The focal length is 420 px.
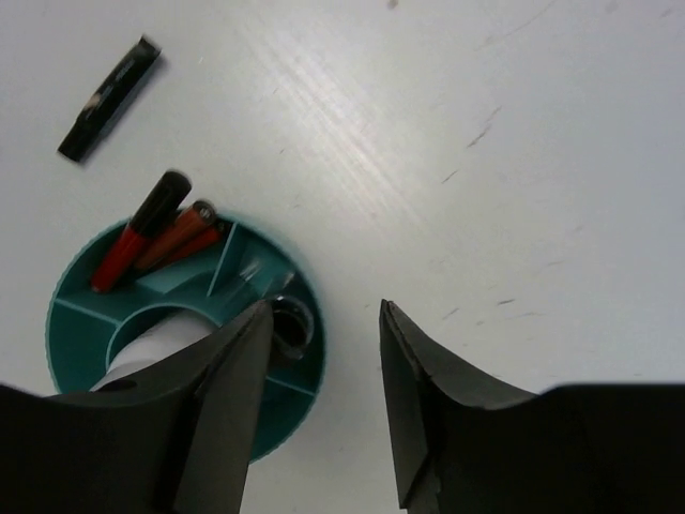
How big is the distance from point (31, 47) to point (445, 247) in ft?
1.055

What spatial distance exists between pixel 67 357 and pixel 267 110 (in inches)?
7.82

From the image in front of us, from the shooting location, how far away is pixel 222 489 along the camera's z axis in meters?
0.089

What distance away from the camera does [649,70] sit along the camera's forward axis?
0.306 meters

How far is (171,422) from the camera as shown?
0.063 metres

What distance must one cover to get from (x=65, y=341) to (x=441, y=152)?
267 mm

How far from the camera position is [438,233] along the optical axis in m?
0.316

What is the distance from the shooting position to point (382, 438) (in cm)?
33.8

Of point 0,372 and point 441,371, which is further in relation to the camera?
point 0,372

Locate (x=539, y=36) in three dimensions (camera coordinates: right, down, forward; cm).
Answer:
(14.2, -16.3, 29.9)

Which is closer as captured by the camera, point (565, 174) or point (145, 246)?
point (145, 246)

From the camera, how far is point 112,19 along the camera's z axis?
28.2cm

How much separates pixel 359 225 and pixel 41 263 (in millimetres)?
234

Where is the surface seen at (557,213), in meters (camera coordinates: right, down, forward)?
(0.164, -0.038, 0.319)

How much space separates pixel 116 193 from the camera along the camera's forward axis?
299 mm

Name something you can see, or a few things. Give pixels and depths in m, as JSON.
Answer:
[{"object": "silver-capped vial", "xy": [287, 321], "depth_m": 0.198}]

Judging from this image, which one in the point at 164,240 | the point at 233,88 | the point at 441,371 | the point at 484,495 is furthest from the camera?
the point at 233,88

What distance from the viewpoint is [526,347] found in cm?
33.3
